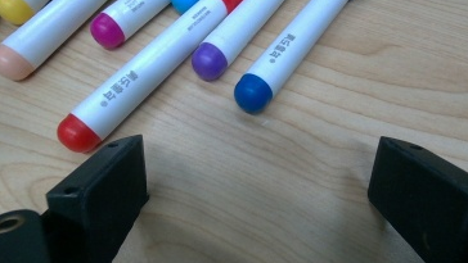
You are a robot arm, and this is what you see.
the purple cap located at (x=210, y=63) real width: 0.014 m
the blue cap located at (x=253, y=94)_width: 0.015 m
